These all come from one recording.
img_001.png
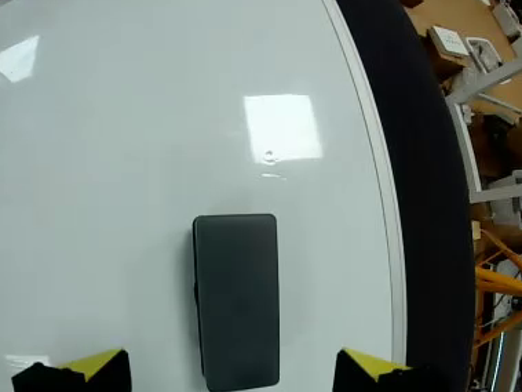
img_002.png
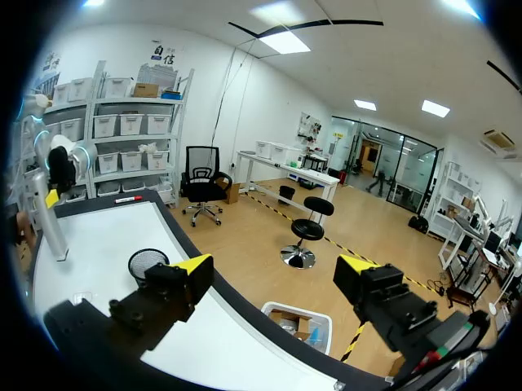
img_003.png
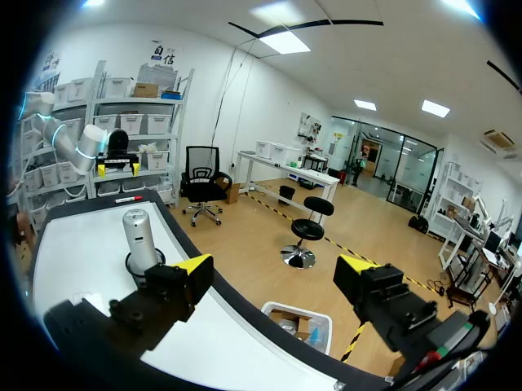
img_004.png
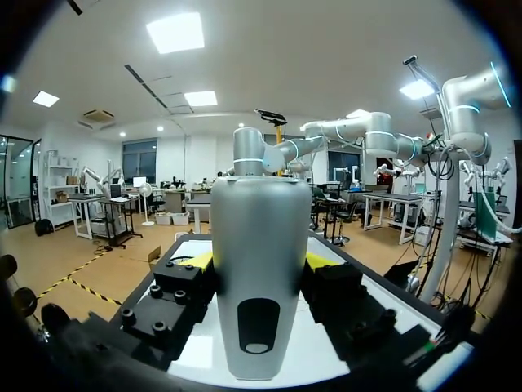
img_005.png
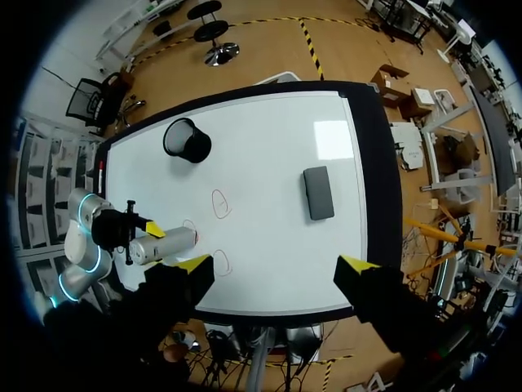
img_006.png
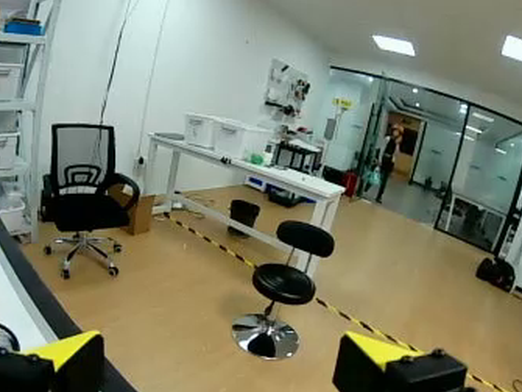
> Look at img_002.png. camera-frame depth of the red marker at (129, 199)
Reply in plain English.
22.9 in, roughly.
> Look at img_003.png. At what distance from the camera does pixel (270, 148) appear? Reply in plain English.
It's roughly 90.3 in from the lens.
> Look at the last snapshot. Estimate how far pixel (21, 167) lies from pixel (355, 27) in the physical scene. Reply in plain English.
Looks like 178.6 in.
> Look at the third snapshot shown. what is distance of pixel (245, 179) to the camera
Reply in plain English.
Somewhere near 134.7 in.
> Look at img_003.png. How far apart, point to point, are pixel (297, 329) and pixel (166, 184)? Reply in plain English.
Around 86.9 in, point to point.
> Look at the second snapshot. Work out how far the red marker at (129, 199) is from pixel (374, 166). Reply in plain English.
About 245.6 in apart.
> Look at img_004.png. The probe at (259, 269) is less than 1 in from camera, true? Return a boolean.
false
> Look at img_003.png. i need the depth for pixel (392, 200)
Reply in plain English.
I'd estimate 189.5 in.
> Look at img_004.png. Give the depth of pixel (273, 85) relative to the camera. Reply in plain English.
Depth: 100.4 in.
